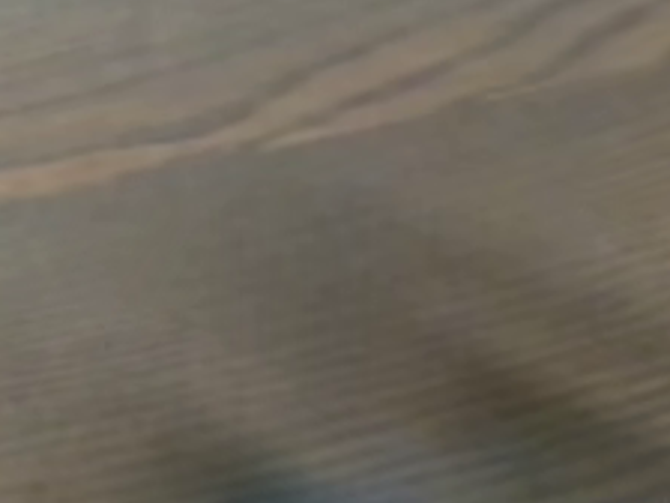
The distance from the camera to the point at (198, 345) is 274 millimeters.
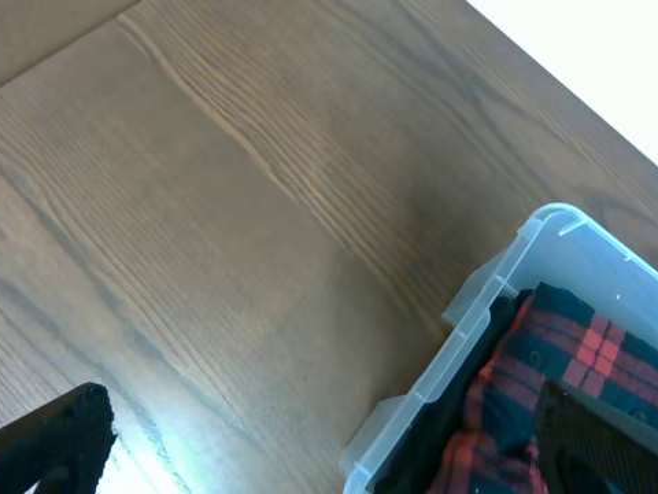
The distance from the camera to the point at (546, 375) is 346 millimeters.
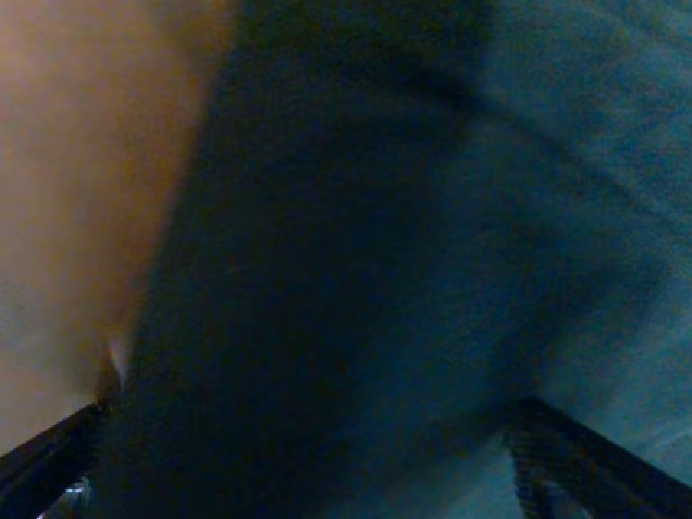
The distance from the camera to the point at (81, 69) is 76 millimeters.
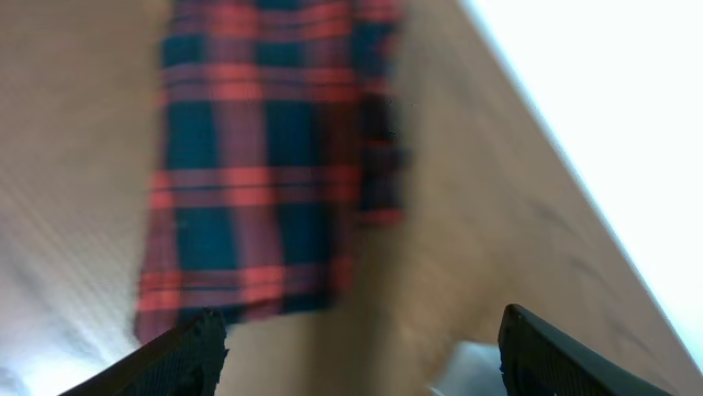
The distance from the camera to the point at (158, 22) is 303 millimeters.
